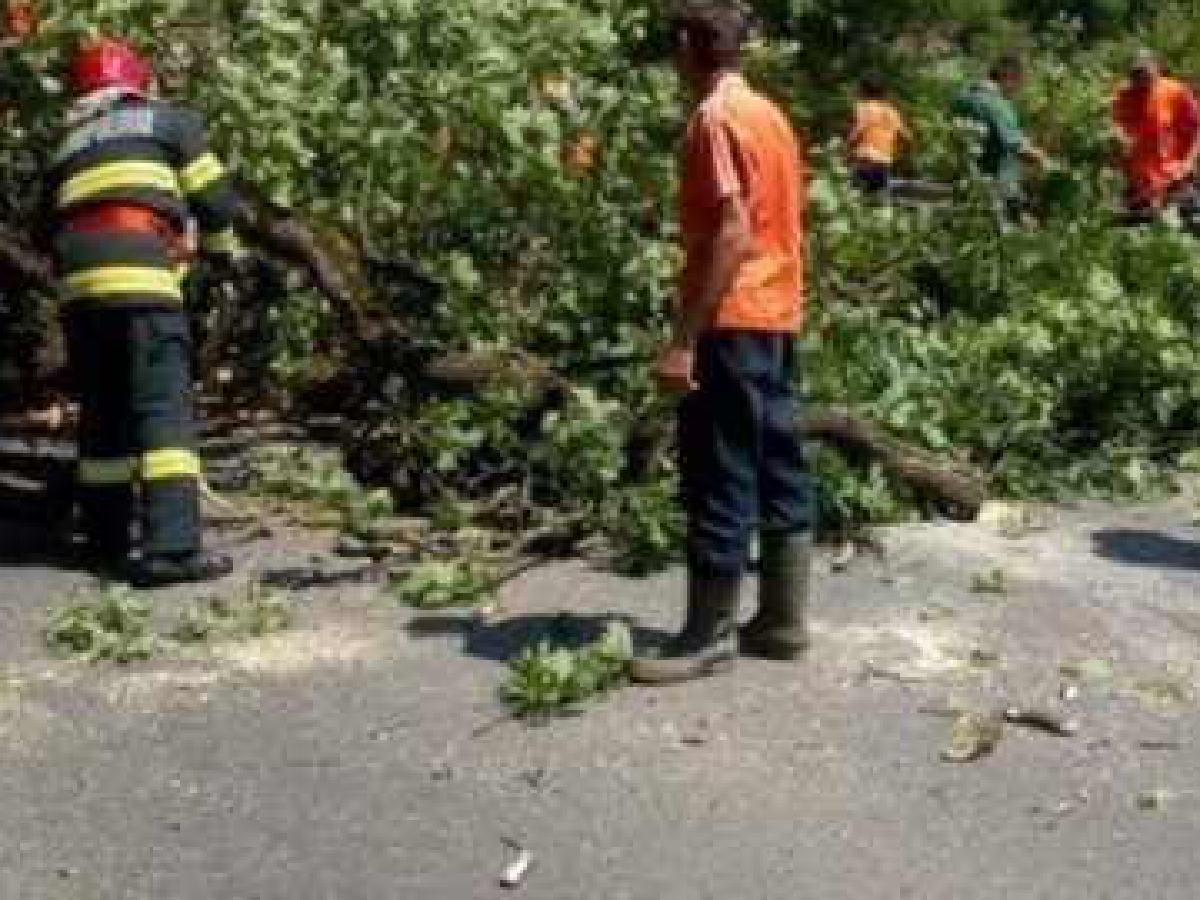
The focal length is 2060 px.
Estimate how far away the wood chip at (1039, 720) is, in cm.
519.1
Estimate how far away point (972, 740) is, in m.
5.07
